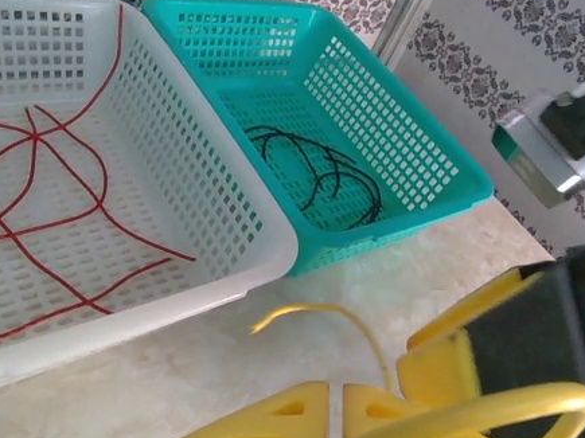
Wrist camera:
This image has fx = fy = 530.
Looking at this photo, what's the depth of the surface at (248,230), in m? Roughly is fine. Depth: 0.42 m.
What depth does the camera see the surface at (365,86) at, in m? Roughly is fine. I'd estimate 0.65 m.
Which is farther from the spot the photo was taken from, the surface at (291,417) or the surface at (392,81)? The surface at (392,81) is further.
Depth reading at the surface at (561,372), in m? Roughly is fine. Depth: 0.15 m.
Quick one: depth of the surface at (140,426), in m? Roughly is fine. It's 0.37 m away.
